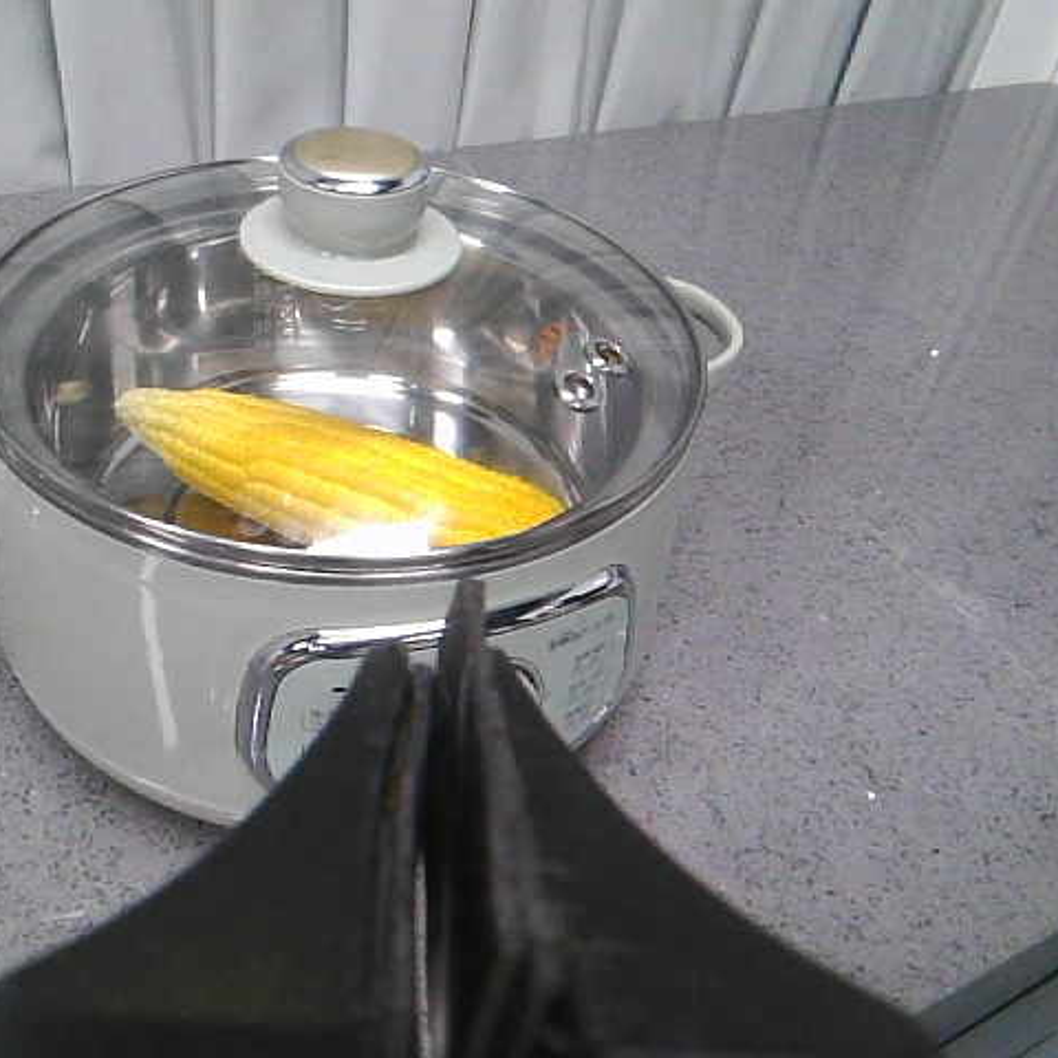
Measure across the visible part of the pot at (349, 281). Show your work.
Real span ≈ 21.0 cm
Edge pixels: (116, 776), (421, 165)
Apparent span = √((421 - 116)² + (776 - 165)²) = 683 px
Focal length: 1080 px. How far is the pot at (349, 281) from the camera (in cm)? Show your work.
Depth = focal length · real span / apparent span = 1080 · 21.0 / 683 = 33.2 cm
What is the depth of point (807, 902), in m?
0.361
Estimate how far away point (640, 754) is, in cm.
40.1
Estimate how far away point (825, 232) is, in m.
0.768
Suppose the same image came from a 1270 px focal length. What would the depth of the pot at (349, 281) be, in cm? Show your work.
Depth = focal length · real span / apparent span = 1270 · 21.0 / 683 = 39.0 cm
